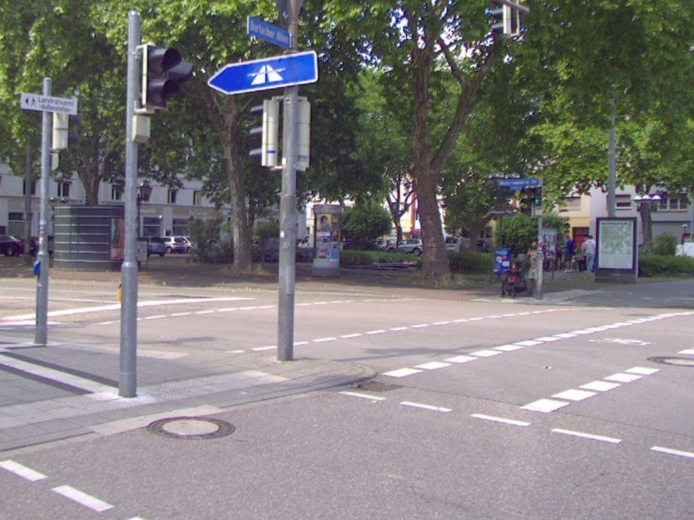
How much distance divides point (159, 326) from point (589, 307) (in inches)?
429

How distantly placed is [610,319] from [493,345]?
5077 millimetres

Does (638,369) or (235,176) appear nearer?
(638,369)

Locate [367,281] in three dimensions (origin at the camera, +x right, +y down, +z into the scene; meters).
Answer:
(0.63, 0.74, 27.66)

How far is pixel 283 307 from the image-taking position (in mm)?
16483

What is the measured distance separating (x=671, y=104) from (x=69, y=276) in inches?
918

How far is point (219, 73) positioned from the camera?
9.39 m

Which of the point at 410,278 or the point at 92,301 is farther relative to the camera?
the point at 410,278

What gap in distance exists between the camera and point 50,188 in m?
68.4

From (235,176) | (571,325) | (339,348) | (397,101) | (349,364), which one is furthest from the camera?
(397,101)

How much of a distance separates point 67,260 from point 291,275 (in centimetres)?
969

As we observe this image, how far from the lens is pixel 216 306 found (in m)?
16.1

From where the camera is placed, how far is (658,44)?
70.3ft

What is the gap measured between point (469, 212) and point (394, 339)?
7095 centimetres

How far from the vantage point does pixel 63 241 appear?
30763 mm

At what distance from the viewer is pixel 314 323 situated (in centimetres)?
1356

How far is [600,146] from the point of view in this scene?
65.1 m

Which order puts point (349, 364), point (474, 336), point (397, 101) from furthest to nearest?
1. point (397, 101)
2. point (474, 336)
3. point (349, 364)

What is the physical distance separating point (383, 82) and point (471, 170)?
36.5m

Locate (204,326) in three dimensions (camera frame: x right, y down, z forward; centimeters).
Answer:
(-239, 109, 1264)

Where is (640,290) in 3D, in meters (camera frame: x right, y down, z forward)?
(8.71, 0.88, 25.74)

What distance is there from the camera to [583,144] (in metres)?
65.5

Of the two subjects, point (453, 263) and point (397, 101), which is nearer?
point (453, 263)
